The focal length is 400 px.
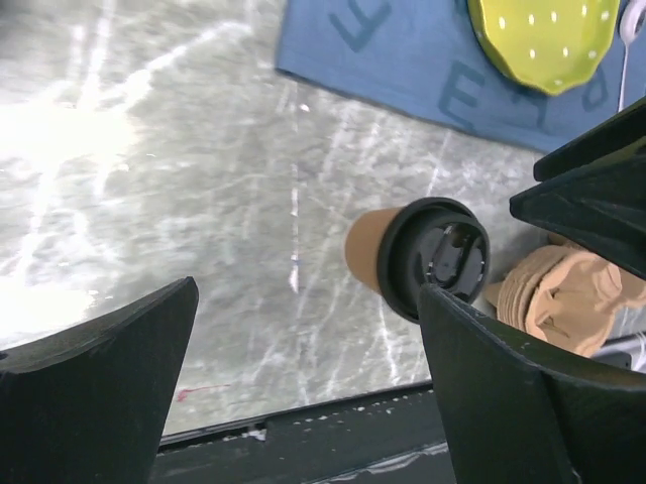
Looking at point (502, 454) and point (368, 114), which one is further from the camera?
point (368, 114)

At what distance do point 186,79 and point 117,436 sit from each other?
0.834 ft

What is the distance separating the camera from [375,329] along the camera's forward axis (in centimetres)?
36.7

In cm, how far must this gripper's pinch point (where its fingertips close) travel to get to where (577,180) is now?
14.1

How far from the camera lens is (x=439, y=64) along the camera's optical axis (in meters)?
0.356

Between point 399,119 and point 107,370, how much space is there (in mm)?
321

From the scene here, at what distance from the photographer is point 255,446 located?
0.332m

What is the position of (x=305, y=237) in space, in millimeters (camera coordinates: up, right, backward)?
(6, -14, -330)

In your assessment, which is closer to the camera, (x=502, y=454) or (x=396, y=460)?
(x=502, y=454)

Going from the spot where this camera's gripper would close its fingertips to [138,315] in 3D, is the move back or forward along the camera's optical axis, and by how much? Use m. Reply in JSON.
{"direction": "back", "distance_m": 0.044}

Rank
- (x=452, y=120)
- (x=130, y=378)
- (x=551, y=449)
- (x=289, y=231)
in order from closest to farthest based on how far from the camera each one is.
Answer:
(x=551, y=449) → (x=130, y=378) → (x=289, y=231) → (x=452, y=120)

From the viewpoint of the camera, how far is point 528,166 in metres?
0.418

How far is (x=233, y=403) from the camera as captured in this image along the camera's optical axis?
322 millimetres

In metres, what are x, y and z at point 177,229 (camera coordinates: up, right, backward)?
(0.011, -0.106, -0.291)

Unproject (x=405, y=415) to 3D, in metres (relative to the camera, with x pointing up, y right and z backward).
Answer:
(-0.170, 0.083, -0.390)

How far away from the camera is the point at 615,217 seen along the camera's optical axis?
0.593 ft

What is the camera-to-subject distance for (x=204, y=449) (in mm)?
315

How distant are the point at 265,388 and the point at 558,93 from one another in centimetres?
40.1

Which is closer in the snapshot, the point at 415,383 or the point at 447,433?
the point at 447,433

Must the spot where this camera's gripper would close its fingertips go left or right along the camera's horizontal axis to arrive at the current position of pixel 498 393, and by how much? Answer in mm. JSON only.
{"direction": "right", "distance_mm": 43}

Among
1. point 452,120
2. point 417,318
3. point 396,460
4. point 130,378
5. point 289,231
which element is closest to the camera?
point 130,378

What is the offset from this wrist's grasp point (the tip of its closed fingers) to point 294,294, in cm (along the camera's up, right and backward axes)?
(-2.5, -1.7, -18.3)

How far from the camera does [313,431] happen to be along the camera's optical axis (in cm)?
35.2

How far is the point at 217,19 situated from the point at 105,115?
0.347 feet

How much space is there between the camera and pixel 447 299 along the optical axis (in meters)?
0.123

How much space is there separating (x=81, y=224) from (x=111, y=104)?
0.276 ft

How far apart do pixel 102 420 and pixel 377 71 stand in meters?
0.320
